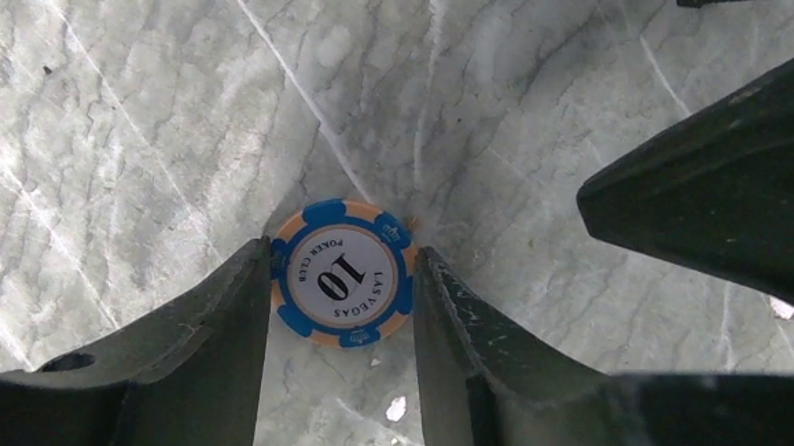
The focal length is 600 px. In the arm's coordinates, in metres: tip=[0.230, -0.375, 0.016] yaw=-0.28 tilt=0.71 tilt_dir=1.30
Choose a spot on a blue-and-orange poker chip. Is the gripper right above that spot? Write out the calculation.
Blue-and-orange poker chip: at (341, 280)
Where the gripper would land: (345, 254)
Error right in the picture: about -0.001 m
Error up in the picture: about -0.007 m
Picture right, in the arm's axes = (cos(yaw), sin(yaw)) = (cos(-0.28), sin(-0.28)) = (0.961, -0.276)
Picture up, in the arm's axes = (-sin(yaw), cos(yaw)) = (0.276, 0.961)
Move = error right * picture right + error up * picture up = -0.001 * (0.961, -0.276) + (-0.007) * (0.276, 0.961) = (-0.003, -0.006) m
Goal = tip + move = (0.230, -0.375) + (-0.003, -0.006) = (0.227, -0.381) m
Length of the move = sqrt((-0.003)^2 + (-0.006)^2) = 0.007 m
Lined up (within 0.02 m)? 0.007 < 0.02, so yes
